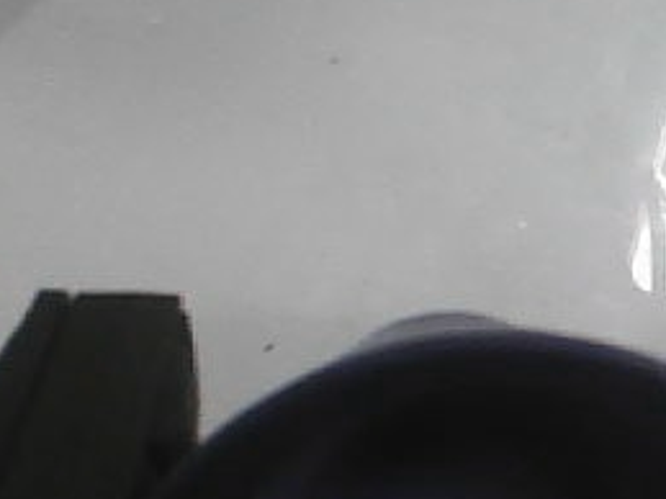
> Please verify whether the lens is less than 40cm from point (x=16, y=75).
Yep.
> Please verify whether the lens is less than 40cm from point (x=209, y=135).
Yep.
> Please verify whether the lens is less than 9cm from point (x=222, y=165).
Nope.
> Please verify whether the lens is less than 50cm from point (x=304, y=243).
Yep.
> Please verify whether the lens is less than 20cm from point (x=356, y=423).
Yep.
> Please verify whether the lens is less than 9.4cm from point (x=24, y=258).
Nope.
